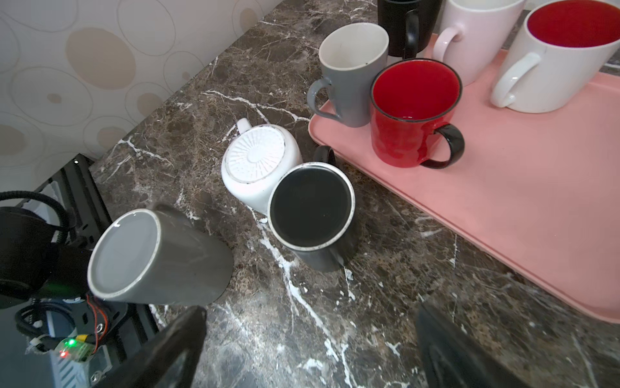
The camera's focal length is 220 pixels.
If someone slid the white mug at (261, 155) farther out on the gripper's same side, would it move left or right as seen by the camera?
Left
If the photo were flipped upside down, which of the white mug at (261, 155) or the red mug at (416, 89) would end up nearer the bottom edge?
The red mug
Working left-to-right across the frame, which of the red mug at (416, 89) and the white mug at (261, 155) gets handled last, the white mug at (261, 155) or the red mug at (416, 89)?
The red mug
